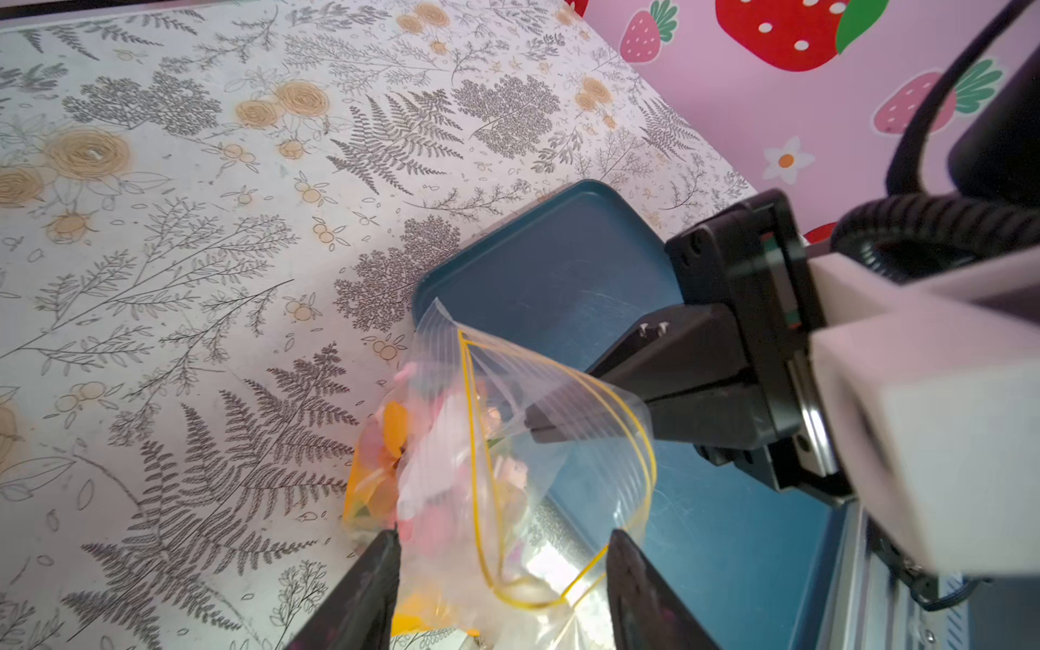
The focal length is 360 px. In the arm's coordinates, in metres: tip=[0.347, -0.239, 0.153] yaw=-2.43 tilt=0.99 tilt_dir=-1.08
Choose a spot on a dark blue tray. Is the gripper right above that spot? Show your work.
Dark blue tray: pixel (561, 278)
Where the gripper would land: (433, 541)
Gap right in the image ≈ 0.091 m
Gap up in the image ≈ 0.190 m
Image right, in the arm's axes = (cos(yaw), sin(yaw)) = (cos(-2.43), sin(-2.43)) = (-0.757, -0.653)
Image up, in the arm's axes = (-sin(yaw), cos(yaw)) = (0.653, -0.757)
Move = gap right × image right + gap up × image up = 0.091 × (-0.757, -0.653) + 0.190 × (0.653, -0.757) = (0.055, -0.203) m
Goal = tip + move = (0.347, -0.239) + (0.055, -0.203) = (0.402, -0.442) m
Length of the move = √(0.055² + (-0.203)²) = 0.210 m
Lined up (within 0.02 m)? 0.210 ≥ 0.02, so no
